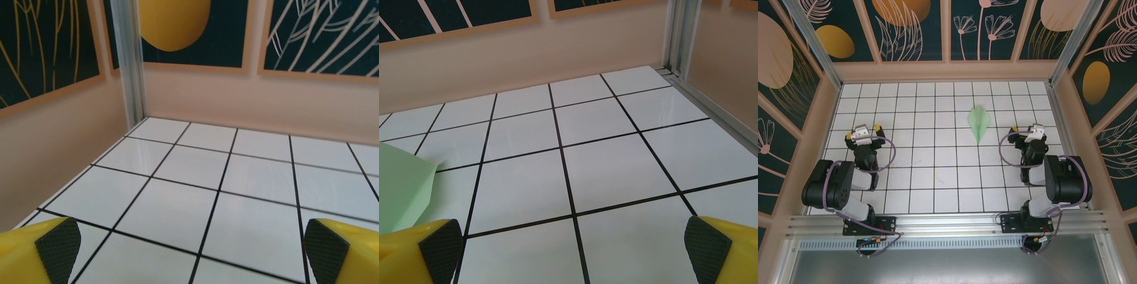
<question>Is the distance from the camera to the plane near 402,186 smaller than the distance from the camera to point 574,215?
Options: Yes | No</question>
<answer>No</answer>
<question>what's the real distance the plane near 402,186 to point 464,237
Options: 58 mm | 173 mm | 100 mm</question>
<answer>100 mm</answer>
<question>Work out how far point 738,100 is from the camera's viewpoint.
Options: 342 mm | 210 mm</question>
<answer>342 mm</answer>
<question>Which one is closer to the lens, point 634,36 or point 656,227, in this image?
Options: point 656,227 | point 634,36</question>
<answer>point 656,227</answer>
